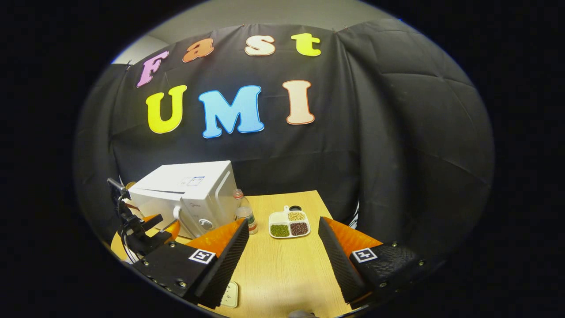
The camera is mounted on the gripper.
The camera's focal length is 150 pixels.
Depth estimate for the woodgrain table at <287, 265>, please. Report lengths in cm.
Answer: Its depth is about 31.5 centimetres.
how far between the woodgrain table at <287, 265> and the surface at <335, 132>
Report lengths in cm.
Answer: Close to 77.4 centimetres.
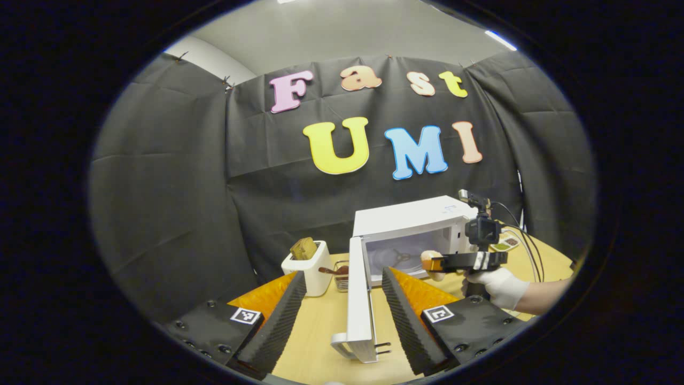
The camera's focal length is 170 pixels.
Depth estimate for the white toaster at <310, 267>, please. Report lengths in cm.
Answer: Its depth is about 49.5 centimetres.
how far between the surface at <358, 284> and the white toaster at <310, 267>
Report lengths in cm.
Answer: Close to 28.0 centimetres.
